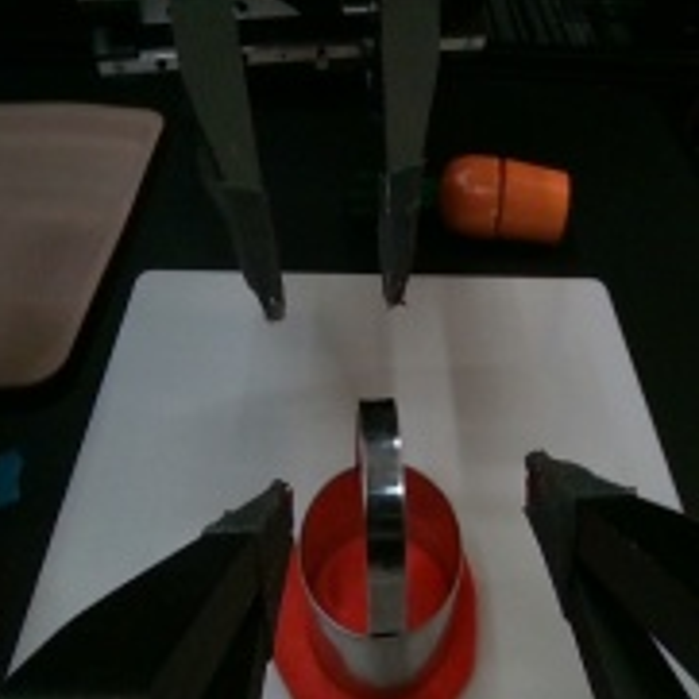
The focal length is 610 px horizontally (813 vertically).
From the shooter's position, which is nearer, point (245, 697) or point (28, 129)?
point (245, 697)

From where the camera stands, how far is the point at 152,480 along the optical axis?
0.30m

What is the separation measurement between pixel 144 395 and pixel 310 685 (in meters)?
0.16

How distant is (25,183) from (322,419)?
29.6cm

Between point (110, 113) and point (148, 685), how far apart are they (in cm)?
52.1

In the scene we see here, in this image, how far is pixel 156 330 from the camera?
1.218 ft

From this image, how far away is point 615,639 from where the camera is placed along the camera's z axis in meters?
0.11

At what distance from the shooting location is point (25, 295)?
1.287 feet

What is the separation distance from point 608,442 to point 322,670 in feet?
0.58

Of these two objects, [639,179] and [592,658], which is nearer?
[592,658]

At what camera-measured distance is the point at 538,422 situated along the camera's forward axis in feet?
1.04

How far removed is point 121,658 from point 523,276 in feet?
1.17

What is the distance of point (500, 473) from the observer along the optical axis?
0.30 metres

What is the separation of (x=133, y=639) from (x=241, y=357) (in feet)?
0.91

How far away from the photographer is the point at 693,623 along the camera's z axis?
77mm

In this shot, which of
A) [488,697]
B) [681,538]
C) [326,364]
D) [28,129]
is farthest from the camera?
[28,129]

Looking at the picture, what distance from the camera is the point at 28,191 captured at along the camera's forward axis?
46.7cm

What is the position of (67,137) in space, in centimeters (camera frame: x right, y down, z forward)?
(-22.8, -12.9, 51.5)

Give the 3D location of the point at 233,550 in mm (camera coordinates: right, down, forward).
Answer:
(-20, 27, 107)

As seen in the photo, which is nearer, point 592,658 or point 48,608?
point 592,658

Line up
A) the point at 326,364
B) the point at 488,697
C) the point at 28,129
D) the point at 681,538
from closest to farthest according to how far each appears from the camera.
the point at 681,538
the point at 488,697
the point at 326,364
the point at 28,129

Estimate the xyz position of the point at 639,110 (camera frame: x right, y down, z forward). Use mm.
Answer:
(266, -165, 542)

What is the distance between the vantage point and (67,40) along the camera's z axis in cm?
63.9
